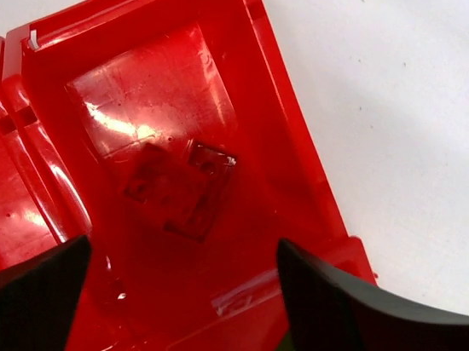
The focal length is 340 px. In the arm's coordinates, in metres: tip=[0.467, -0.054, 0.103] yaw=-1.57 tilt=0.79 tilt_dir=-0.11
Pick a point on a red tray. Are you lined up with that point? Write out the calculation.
Red tray: at (138, 124)
Going straight down, the gripper lands at: (173, 216)
Offset right in the image ~ -0.024 m
Offset up in the image ~ 0.062 m
Image right, in the arm's axes = (cos(yaw), sin(yaw)) = (cos(-1.57), sin(-1.57)) = (0.001, -1.000)
Image up, in the arm's axes = (-sin(yaw), cos(yaw)) = (1.000, 0.001)
Move = offset right * image right + offset up * image up = -0.024 * (0.001, -1.000) + 0.062 * (1.000, 0.001) = (0.062, 0.024) m
Goal = tip + move = (0.467, -0.054) + (0.062, 0.024) = (0.529, -0.030) m
Length of the move = sqrt(0.062**2 + 0.024**2) = 0.066 m
Lined up (within 0.02 m)? 0.066 >= 0.02, so no
